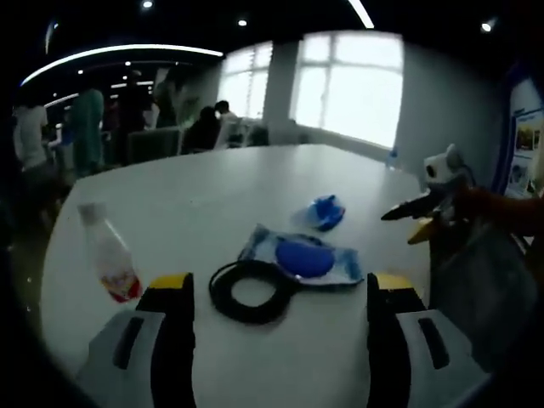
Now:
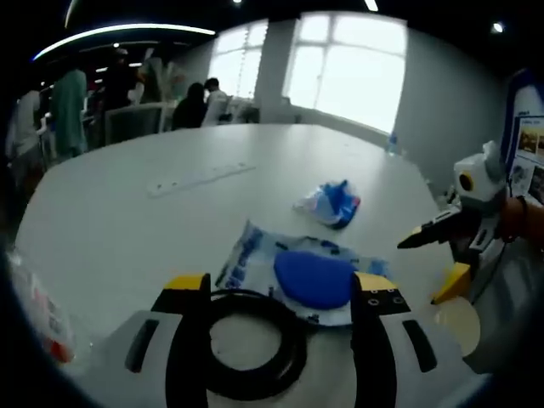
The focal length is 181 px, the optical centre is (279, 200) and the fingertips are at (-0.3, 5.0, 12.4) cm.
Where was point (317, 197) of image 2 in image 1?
[309, 207]
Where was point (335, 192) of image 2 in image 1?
[323, 204]
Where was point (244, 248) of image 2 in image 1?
[256, 239]
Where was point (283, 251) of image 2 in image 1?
[282, 241]
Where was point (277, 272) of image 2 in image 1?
[277, 254]
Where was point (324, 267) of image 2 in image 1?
[311, 252]
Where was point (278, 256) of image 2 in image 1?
[279, 244]
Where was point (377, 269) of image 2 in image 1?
[349, 254]
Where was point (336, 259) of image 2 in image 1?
[319, 248]
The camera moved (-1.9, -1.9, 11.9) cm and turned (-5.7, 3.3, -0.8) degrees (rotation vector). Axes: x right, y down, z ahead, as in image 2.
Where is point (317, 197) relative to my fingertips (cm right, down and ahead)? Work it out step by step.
In image 1: (309, 207)
Lens distortion: small
Without the rotation = (309, 207) rotated by (5.7, -3.3, 0.8) degrees = (298, 189)
Parallax in x = 298 - 317 = -19 px
Pixels from centre = 298 - 279 = 19 px
Depth = (focal length * move right - pixels from centre * move ahead) / parallax = (181 * (-1.9) - 19 * 11.9) / (-19) = (-343.9 - 226.1) / (-19) = -570 / (-19) = 30.0 cm
Right of the camera: about 6.5 cm
Down from the camera: about -0.5 cm
From the fingertips = (right, down, depth) - fingertips = (6.5, -0.5, 30.0) - (-0.3, 5.0, 12.4) = (6.8, -5.5, 17.6) cm
Is that point where the fingertips would close? no
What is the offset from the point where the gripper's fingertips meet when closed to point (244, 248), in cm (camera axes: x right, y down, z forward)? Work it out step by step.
In image 1: (256, 239)
Lens distortion: small
Without the rotation = (256, 239) rotated by (5.7, -3.3, 0.8) degrees = (245, 220)
Parallax in y = 220 - 248 = -28 px
Pixels from centre = 220 - 200 = 20 px
Depth = (focal length * move down - pixels from centre * move ahead) / parallax = (181 * (-1.9) - 20 * 11.9) / (-28) = (-343.9 - 238) / (-28) = -581.9 / (-28) = 20.8 cm
Right of the camera: about -4.1 cm
Down from the camera: about 5.8 cm
From the fingertips = (right, down, depth) - fingertips = (-4.1, 5.8, 20.8) - (-0.3, 5.0, 12.4) = (-3.8, 0.8, 8.4) cm
Is that point where the fingertips would close? no
